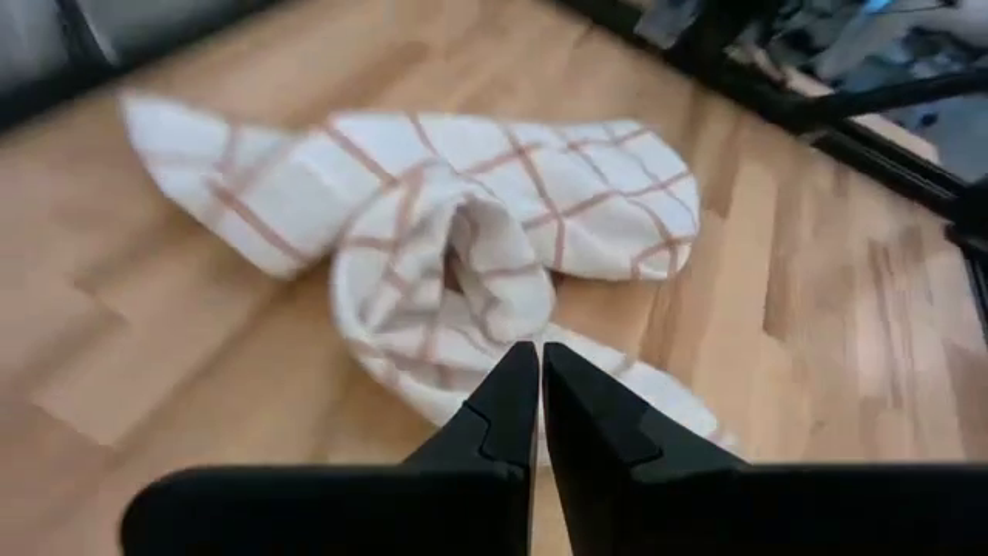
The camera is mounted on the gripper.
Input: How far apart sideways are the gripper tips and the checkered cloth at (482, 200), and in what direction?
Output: It comes to 2.0 cm to the left.
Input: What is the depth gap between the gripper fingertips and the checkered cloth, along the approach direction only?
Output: 18.6 cm along the approach axis.
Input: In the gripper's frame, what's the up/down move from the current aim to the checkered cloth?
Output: A correction of 0.3 cm up.
